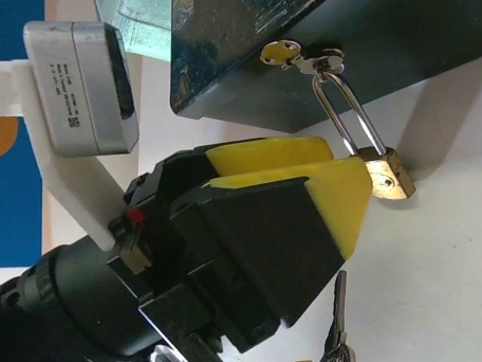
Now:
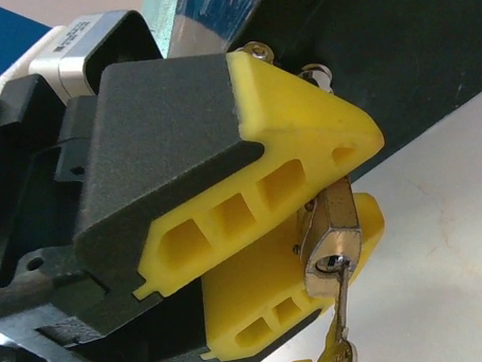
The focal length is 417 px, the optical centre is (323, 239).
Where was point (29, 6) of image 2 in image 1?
out of view
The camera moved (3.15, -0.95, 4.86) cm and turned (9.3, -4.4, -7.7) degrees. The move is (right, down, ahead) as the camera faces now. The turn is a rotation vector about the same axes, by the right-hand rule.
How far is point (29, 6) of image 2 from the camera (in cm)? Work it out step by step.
In image 1: out of view, so can't triangulate
Estimated depth ≈ 60.0 cm
